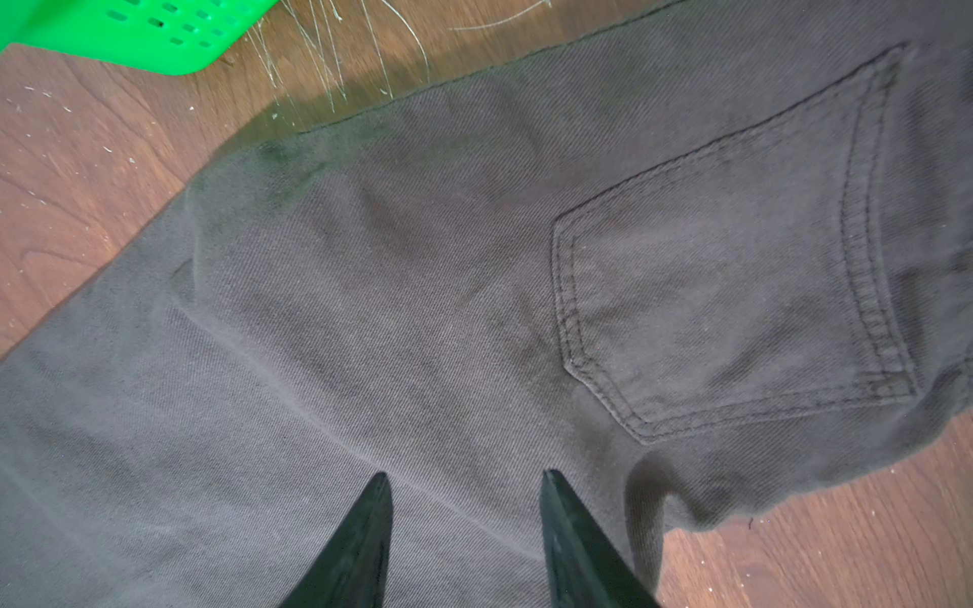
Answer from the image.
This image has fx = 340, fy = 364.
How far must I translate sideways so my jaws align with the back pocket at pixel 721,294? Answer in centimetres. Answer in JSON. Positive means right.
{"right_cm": 10.7}
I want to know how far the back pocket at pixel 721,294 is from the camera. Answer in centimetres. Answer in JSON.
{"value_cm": 15.0}
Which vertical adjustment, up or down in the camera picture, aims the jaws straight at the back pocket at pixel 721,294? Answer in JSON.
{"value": "up"}
